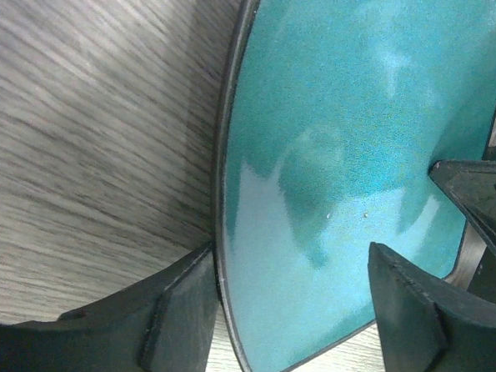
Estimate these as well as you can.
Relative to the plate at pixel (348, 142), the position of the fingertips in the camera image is lower.
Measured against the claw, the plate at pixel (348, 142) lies right.
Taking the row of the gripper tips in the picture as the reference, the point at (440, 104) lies above it.
